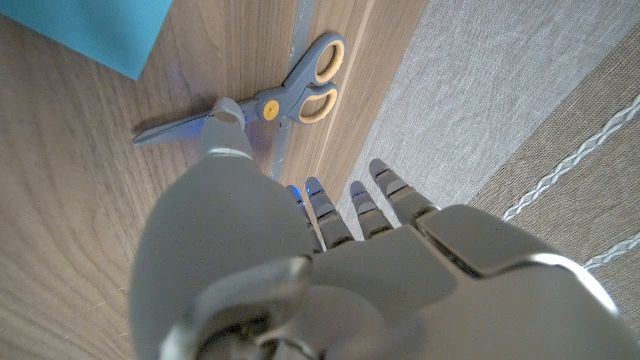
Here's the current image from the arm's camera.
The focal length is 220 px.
[INFO] depth to the spot at [60, 226] (centimeters): 12.8
[INFO] camera range to the spot at [274, 25] (centimeters): 16.2
[INFO] the spot at [81, 61] range from camera (centimeters): 9.9
[INFO] distance from the spot at [60, 226] to the spot at [202, 33] (centimeters): 13.1
[INFO] farther one between the spot at [518, 43] and the spot at [202, 33]: spot at [518, 43]
[INFO] depth to the spot at [260, 135] (centimeters): 21.5
[INFO] the spot at [389, 153] distance to camera (centimeters): 45.4
[INFO] line length the spot at [260, 135] to the spot at [389, 153] (centimeters): 31.6
